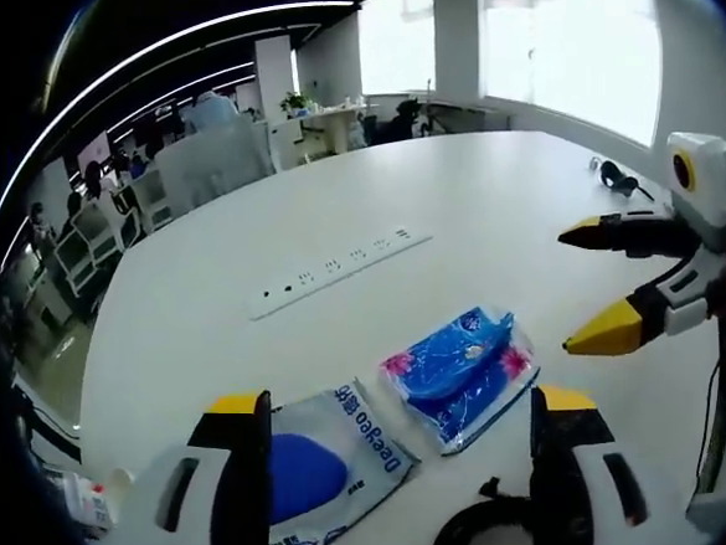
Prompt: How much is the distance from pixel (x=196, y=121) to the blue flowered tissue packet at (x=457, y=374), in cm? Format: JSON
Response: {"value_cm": 243.8}

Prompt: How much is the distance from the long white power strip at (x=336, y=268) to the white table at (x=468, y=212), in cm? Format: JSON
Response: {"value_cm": 26.9}

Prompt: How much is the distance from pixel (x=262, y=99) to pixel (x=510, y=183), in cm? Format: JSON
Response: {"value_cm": 522.6}

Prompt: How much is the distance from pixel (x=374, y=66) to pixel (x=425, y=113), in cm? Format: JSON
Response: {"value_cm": 160.6}

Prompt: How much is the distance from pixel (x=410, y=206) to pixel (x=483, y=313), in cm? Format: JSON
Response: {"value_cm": 29.3}

